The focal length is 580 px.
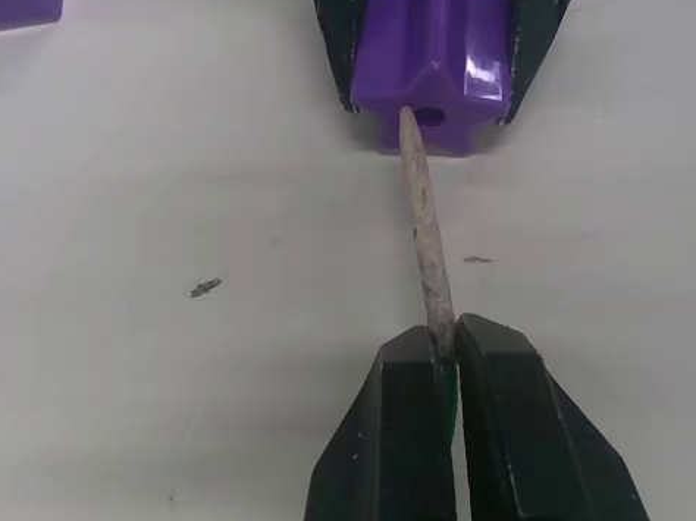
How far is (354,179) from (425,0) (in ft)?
0.135

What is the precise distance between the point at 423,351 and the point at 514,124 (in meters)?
0.076

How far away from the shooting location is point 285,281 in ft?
0.428

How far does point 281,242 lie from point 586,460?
0.288 feet

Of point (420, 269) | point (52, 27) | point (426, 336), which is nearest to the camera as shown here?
point (426, 336)

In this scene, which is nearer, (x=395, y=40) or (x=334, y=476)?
(x=334, y=476)

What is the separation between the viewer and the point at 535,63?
0.119 metres

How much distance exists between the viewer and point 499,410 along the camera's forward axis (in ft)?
0.219

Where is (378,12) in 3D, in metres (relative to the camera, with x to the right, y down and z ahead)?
(0.007, -0.053, 0.126)

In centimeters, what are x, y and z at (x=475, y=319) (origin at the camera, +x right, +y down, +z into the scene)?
(2.0, 0.9, 9.1)

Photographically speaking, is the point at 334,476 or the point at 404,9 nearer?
the point at 334,476

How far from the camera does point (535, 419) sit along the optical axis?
0.066m

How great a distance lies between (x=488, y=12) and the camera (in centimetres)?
12.2

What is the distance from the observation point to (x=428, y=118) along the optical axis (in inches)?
4.98

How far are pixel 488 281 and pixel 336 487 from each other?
70 mm

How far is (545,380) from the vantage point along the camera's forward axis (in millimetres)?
71

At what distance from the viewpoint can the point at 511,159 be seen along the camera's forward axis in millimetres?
133
